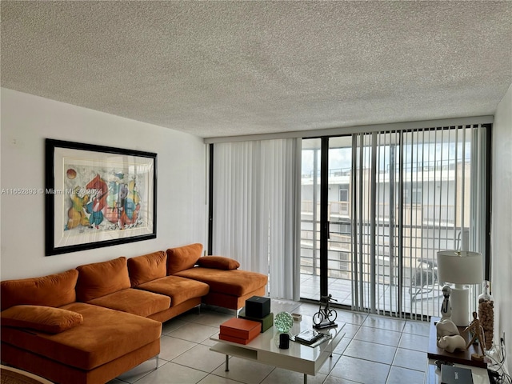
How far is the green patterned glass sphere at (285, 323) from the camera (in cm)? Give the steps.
Opposite edges: (283, 311), (283, 333)
Real span ~ 19.6 cm
Span in pixels = 333 - 311 = 22 px
Focal length ~ 360 px
Depth = focal length * real span / span in pixels = 360 * 19.6 / 22 = 320.7 cm
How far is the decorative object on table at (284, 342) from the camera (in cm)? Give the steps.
Opposite edges: (284, 332), (284, 349)
Real span ~ 14.0 cm
Span in pixels = 349 - 332 = 17 px
Depth = focal length * real span / span in pixels = 360 * 14.0 / 17 = 296.5 cm
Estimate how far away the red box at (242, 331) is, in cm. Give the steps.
Opposite edges: (219, 326), (260, 333)
Real span ~ 36.3 cm
Span in pixels = sqrt((260 - 219)**2 + (333 - 326)**2) = 42 px
Depth = focal length * real span / span in pixels = 360 * 36.3 / 42 = 311.1 cm
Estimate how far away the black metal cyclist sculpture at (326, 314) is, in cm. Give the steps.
Opposite edges: (325, 295), (325, 328)
Real span ~ 32.2 cm
Span in pixels = 328 - 295 = 33 px
Depth = focal length * real span / span in pixels = 360 * 32.2 / 33 = 351.3 cm
